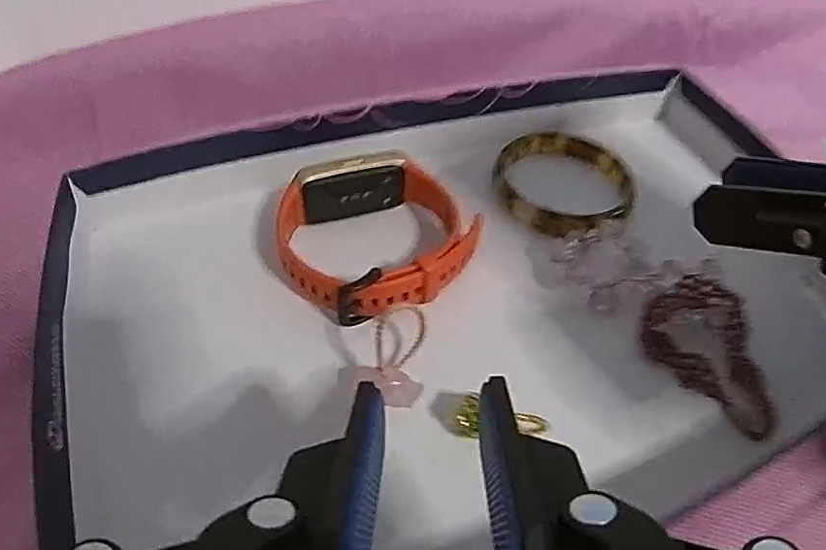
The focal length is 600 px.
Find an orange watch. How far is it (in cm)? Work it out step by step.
Location: (373, 182)
Edges: (294, 177), (439, 292)
Apparent size = sqrt((439 - 294)^2 + (292 - 177)^2) = 185 px
Physical size ≈ 6.7 cm
Distance = focal length * physical size / apparent size = 600 * 6.7 / 185 = 21.7 cm
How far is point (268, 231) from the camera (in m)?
0.225
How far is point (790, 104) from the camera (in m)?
0.320
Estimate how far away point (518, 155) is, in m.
0.266
